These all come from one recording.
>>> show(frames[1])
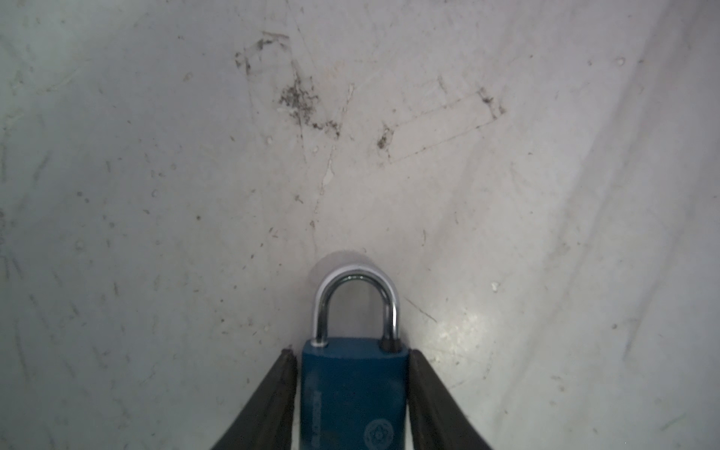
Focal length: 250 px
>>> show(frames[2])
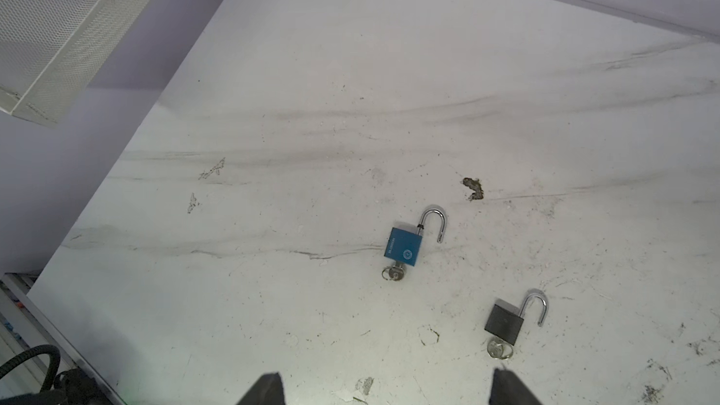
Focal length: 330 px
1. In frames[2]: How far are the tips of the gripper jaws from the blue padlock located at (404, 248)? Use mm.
289 mm, roughly.
